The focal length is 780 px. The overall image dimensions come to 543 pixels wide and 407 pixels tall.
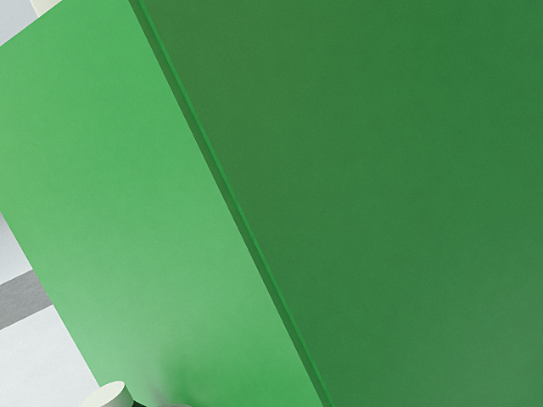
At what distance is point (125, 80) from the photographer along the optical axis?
1.002 ft

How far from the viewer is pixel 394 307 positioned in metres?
0.33

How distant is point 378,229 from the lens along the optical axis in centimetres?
32.2

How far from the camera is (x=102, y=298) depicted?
50.7 cm

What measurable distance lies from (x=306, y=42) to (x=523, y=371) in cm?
18.8

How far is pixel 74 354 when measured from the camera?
2.998ft

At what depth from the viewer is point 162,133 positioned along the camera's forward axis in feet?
0.99

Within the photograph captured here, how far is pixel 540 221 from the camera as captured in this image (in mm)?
373

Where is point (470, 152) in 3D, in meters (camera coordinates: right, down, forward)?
(0.089, -0.023, 0.349)

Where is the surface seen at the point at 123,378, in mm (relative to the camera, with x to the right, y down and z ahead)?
(-108, 128, 577)

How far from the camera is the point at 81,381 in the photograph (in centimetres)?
82.3

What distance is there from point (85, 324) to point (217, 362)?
229 mm

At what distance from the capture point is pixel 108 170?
373 millimetres

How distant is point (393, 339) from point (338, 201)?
6.4cm

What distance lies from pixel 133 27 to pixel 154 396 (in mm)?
317

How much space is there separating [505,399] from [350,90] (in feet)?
0.54

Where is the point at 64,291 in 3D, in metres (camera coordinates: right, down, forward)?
(-0.154, 0.065, 0.588)

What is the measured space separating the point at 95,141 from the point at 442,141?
159mm
